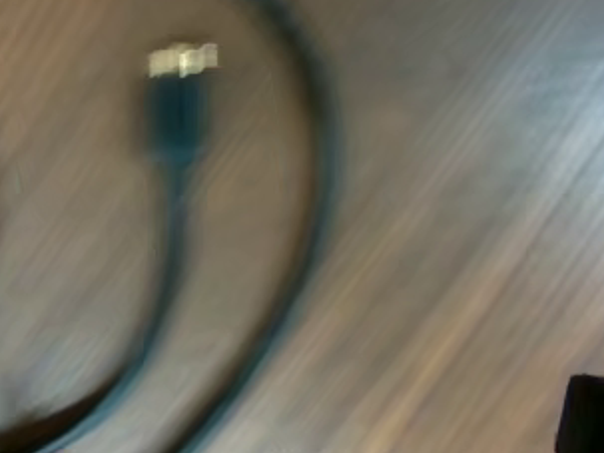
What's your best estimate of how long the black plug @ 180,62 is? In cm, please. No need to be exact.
3
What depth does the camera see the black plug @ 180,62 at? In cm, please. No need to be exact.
16
